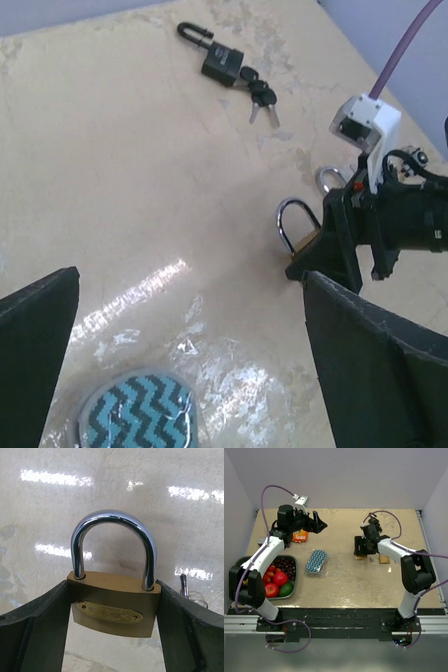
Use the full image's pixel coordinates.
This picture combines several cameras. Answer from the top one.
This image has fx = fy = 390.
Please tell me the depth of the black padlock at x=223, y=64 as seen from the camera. 51.2 centimeters
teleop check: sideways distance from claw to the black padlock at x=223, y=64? right: 2.8 centimeters
